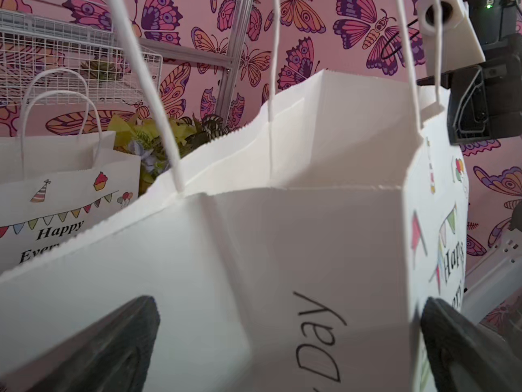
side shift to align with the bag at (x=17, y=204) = 30.7 centimeters to the left
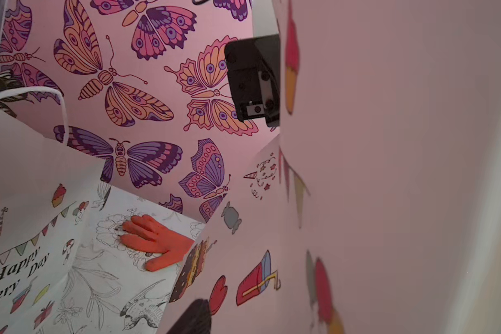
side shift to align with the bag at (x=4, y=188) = 35.1 centimeters to the left
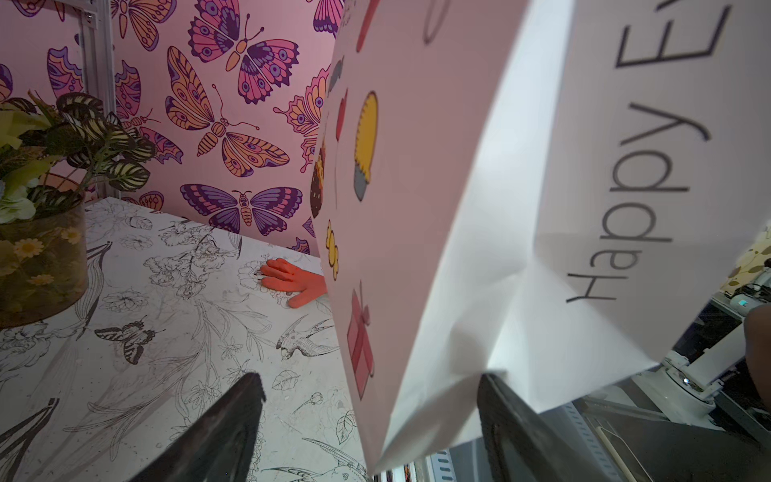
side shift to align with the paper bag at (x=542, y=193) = 4.0 centimeters to the right
